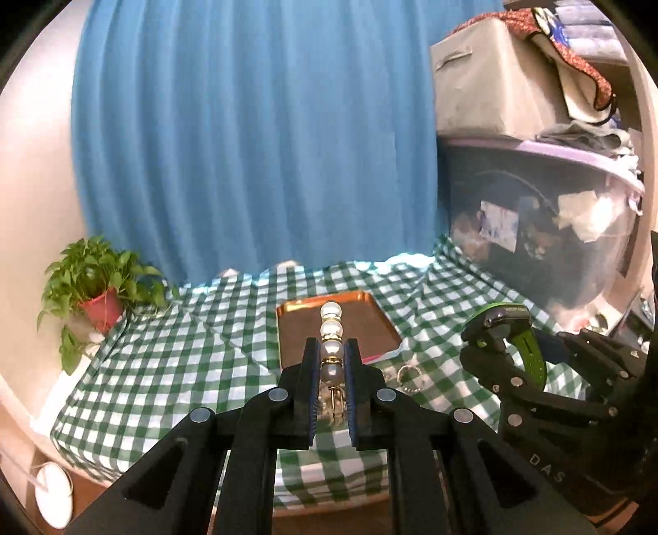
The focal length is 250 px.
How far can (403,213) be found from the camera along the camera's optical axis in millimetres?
779

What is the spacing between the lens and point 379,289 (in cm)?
70.8

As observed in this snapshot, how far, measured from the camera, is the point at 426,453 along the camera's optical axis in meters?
0.05

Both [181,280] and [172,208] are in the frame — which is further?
[181,280]

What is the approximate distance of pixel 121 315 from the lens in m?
0.58

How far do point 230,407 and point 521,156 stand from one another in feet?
2.67

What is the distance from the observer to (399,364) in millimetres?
456

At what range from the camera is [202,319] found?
2.064 ft

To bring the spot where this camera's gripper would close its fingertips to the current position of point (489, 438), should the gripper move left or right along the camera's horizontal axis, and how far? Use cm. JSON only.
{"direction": "right", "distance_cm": 4.5}

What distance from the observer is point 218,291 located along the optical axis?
0.76 m

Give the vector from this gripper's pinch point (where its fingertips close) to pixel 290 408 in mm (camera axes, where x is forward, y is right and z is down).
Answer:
(-55, -13, 8)

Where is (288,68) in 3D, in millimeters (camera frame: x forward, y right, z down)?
(515, -115, -582)

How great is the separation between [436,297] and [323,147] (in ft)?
1.72

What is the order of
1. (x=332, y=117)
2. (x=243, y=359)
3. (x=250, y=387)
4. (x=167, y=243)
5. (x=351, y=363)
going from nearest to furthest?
(x=351, y=363), (x=250, y=387), (x=243, y=359), (x=332, y=117), (x=167, y=243)

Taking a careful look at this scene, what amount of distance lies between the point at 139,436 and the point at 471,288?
0.89 metres

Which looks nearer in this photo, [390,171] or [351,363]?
[351,363]

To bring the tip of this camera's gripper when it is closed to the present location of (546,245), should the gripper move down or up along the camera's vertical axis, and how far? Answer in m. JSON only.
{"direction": "up", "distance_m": 0.111}

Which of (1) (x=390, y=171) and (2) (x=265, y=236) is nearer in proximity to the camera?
(1) (x=390, y=171)

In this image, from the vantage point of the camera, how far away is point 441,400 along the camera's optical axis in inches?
14.44

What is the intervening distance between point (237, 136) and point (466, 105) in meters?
0.63

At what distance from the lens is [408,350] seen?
19.15 inches

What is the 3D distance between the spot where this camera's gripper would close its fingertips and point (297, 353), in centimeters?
40.9

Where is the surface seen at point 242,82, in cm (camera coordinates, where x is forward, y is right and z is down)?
(53.5, -25.4, -56.6)

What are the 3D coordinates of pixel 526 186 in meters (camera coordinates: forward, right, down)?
(0.439, 0.470, -0.219)

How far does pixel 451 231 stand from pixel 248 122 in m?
0.78

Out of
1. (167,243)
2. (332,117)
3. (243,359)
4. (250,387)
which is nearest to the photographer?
(250,387)

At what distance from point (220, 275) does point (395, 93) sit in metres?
0.84
